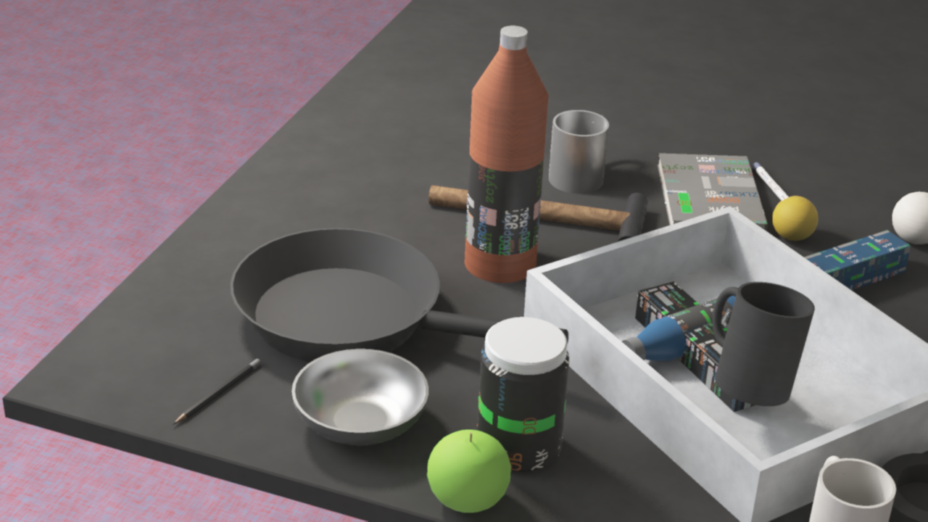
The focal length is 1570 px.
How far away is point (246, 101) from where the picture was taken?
4.004 metres

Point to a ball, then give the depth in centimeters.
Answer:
[795,218], 196.8 centimeters

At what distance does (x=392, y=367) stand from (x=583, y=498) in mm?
262

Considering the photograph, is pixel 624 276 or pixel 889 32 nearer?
pixel 624 276

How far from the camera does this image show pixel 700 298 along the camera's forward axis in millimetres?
1880

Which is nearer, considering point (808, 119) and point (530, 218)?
point (530, 218)

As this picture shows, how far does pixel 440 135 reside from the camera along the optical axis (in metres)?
2.208

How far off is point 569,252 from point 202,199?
178.5 centimetres

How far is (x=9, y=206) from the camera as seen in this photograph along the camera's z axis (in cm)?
353.0

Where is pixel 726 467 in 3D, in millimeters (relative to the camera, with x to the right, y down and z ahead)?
(260, 204, 1550)

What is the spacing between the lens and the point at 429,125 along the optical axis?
7.325ft

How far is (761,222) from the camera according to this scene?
2004 millimetres

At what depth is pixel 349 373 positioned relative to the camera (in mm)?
1701

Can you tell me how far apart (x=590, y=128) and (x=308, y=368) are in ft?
2.043

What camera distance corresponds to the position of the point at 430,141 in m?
2.193

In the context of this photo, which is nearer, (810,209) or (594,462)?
(594,462)

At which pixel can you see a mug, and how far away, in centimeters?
(854, 490), 149.6 centimeters

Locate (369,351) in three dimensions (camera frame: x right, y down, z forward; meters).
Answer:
(-0.102, 0.098, 1.698)

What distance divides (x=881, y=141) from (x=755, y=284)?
0.693 m
